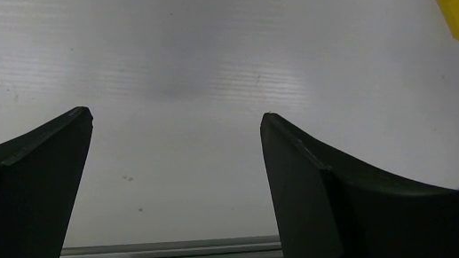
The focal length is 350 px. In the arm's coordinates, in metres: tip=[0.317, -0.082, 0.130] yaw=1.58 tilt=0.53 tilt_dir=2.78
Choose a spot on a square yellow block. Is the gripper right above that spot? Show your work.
Square yellow block: at (455, 2)
Where the gripper would land: (148, 40)
Error right in the picture ≈ 0.250 m
Error up in the picture ≈ 0.023 m
Picture right, in the arm's axes = (cos(yaw), sin(yaw)) = (cos(1.58), sin(1.58)) = (-0.009, 1.000)
Picture up, in the arm's axes = (-sin(yaw), cos(yaw)) = (-1.000, -0.009)
Move = error right · picture right + error up · picture up = 0.250 · (-0.009, 1.000) + 0.023 · (-1.000, -0.009) = (-0.025, 0.250) m
New position = tip + move = (0.317, -0.082) + (-0.025, 0.250) = (0.292, 0.168) m
Length of the move = √((-0.025)² + 0.250²) = 0.251 m
Lined up (within 0.02 m)? 0.251 ≥ 0.02, so no
